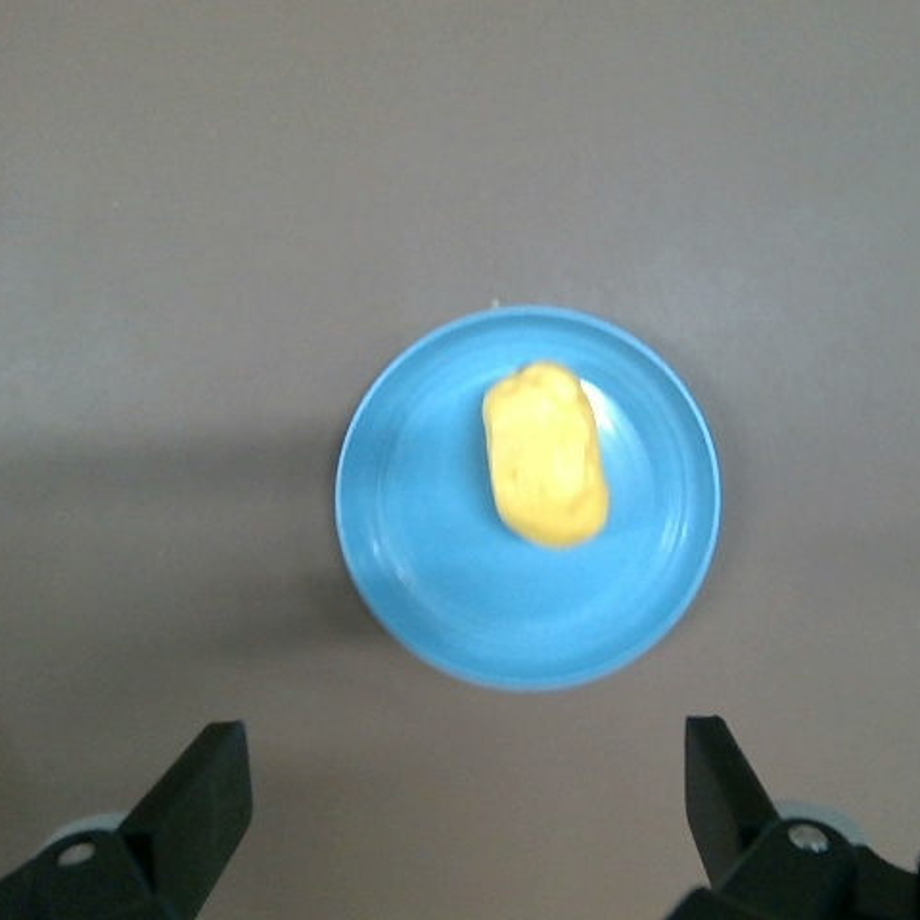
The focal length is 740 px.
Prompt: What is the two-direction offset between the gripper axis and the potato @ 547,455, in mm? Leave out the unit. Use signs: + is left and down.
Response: [-28, -40]

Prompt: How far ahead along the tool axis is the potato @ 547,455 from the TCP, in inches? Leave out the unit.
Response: 8.0

